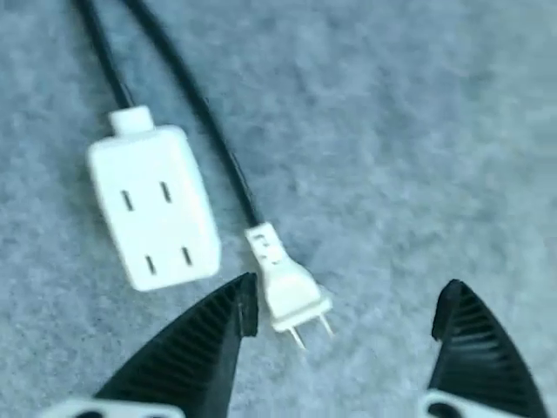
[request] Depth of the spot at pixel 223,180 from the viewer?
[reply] 5.6 inches
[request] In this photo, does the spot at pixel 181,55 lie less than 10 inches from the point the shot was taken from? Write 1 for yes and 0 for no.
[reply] 1
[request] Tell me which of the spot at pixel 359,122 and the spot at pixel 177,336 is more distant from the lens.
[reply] the spot at pixel 359,122
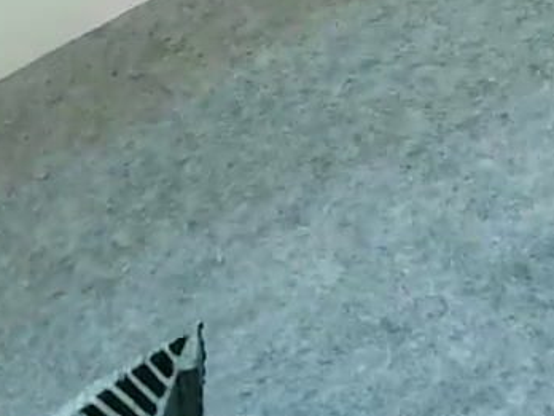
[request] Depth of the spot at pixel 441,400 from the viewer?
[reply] 9.5 inches
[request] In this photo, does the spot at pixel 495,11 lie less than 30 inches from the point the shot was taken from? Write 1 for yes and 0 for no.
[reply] 1
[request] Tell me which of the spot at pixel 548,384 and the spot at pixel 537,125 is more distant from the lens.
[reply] the spot at pixel 537,125
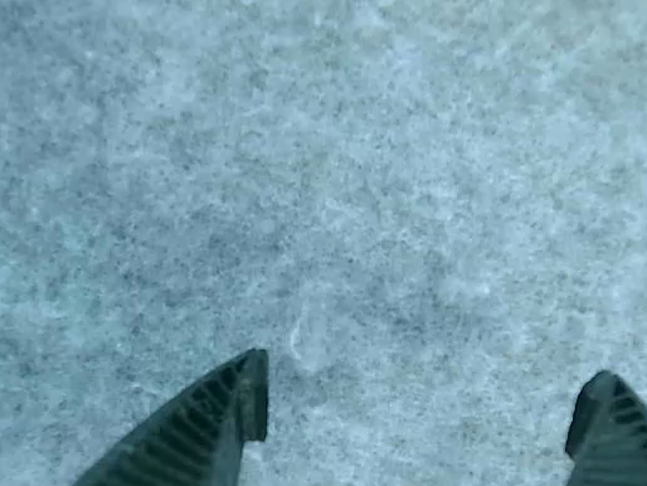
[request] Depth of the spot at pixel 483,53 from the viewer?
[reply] 5.7 inches
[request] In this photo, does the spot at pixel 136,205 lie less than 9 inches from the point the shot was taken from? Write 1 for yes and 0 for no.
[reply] 1
